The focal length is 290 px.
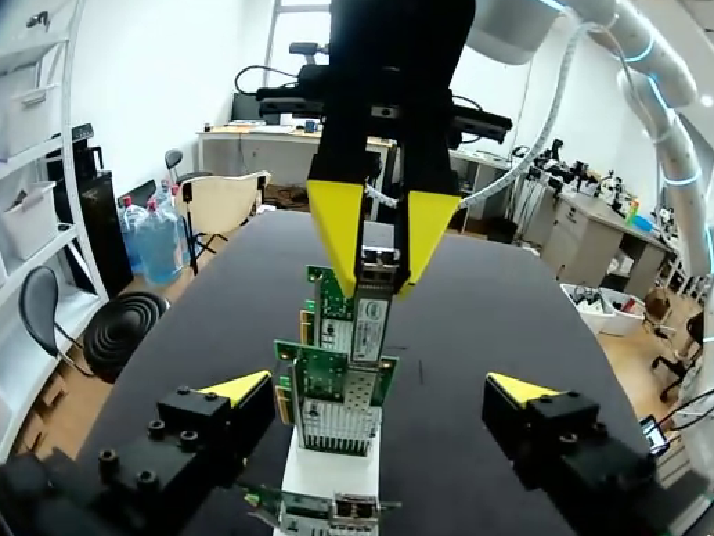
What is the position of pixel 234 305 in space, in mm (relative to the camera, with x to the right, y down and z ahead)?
(-171, 51, 377)

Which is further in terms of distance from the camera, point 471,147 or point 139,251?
point 471,147

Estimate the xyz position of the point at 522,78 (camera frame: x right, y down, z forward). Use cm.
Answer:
(165.5, -197.2, 216.2)

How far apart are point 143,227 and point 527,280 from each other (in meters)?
1.81

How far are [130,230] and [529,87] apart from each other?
3.63 meters

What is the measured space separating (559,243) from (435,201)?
206.4 centimetres

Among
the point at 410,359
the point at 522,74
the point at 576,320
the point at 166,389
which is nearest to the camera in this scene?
the point at 166,389

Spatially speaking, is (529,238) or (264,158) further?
(264,158)

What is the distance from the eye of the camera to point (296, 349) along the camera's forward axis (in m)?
0.15

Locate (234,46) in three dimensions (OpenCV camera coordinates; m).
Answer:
(-1.357, -2.348, 2.233)

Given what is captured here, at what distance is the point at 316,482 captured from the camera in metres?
0.19

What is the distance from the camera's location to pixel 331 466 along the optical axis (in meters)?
0.21

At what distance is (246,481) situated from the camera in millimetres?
188

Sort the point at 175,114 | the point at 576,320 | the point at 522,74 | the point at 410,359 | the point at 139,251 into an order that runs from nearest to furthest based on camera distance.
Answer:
the point at 410,359
the point at 576,320
the point at 139,251
the point at 175,114
the point at 522,74

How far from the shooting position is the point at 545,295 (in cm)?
48.2

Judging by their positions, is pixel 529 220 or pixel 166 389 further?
pixel 529 220

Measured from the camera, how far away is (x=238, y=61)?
2434mm

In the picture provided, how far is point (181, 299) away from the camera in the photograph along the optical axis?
14.48 inches

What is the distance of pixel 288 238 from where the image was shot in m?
0.55

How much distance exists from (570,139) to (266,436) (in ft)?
10.96

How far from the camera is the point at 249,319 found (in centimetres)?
35.9

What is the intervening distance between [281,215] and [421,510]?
61.5cm

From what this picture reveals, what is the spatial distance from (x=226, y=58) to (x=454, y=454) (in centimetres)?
340.2
